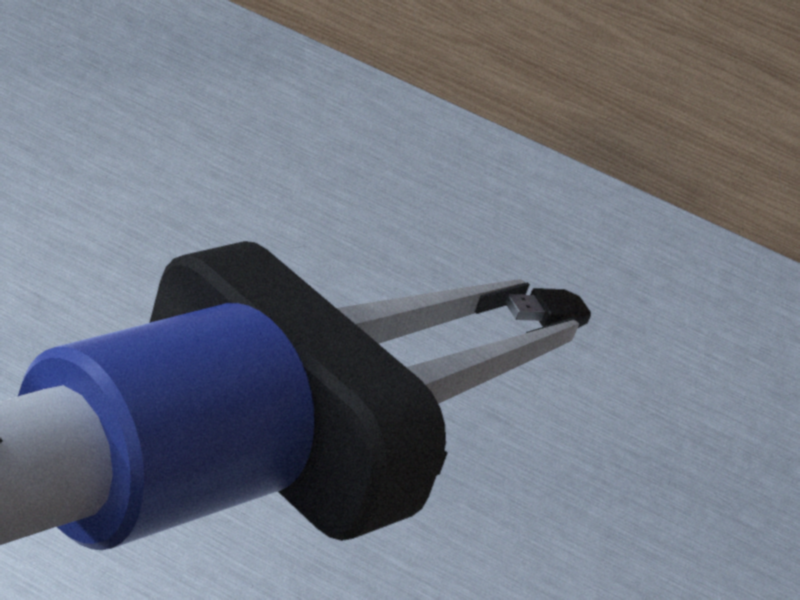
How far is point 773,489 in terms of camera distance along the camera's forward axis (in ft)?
3.35

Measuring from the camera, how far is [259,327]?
0.67 m

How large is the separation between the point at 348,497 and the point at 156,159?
49.1 centimetres

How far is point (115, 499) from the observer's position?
2.069ft

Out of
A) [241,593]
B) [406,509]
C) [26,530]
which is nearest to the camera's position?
[26,530]

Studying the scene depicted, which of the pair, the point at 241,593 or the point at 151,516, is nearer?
the point at 151,516

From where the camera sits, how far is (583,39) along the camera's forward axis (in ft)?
6.39

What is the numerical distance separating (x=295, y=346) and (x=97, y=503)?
90 millimetres

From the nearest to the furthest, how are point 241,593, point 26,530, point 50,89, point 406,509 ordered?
1. point 26,530
2. point 406,509
3. point 241,593
4. point 50,89

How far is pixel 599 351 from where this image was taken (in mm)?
1062

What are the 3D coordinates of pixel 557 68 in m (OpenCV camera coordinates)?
(0.151, -0.222, 1.929)

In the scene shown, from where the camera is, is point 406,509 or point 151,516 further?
point 406,509

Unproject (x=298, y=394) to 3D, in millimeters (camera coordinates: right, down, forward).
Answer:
(-34, 31, 666)

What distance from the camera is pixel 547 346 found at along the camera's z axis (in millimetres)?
781

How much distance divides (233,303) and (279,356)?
3.4 cm

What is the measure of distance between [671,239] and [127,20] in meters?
0.34

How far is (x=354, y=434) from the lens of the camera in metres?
0.66

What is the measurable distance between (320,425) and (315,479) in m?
0.02

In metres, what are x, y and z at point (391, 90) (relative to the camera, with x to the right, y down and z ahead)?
(-0.005, -0.120, 1.151)

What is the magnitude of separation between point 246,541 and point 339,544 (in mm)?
46

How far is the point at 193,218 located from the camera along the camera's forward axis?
1.10 meters

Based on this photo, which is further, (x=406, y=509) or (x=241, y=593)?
(x=241, y=593)

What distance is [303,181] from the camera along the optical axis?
111.8 cm
